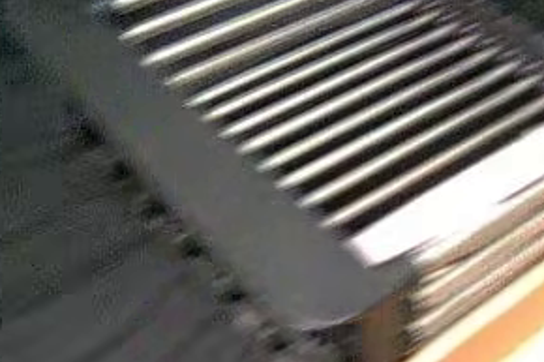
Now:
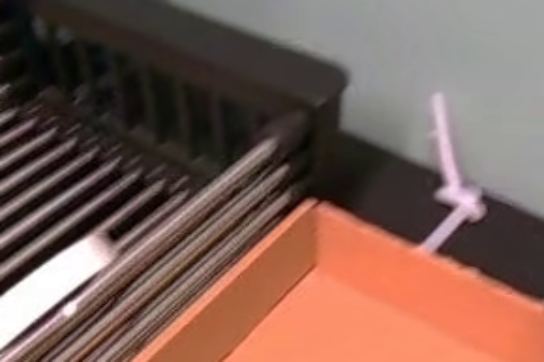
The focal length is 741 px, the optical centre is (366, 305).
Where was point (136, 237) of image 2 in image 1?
[536, 138]
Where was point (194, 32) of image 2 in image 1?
out of view
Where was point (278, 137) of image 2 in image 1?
out of view
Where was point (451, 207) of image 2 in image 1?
out of view
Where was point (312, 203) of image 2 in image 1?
out of view
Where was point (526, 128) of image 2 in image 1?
out of view
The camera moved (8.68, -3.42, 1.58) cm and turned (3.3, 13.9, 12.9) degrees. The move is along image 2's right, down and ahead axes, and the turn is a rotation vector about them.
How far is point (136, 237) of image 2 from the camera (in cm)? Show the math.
In image 1: (536, 138)
Lens distortion: small
Corrected for the turn = (536, 138) rotated by (-3.3, -13.9, -12.9) degrees = (319, 172)
Shift in x = 319 - 136 = 183 px
Pixels from centre = 319 - 366 = -47 px
Depth = (focal length * move right - pixels from centre * move ahead) / shift = (741 * 8.68 - (-47) * 1.58) / 183 = (6431.88 - (-74.26)) / 183 = 6506.14 / 183 = 35.6 cm
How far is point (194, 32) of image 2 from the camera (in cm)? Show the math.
In image 1: out of view, so can't triangulate
Depth by eye ~ 33.6 cm
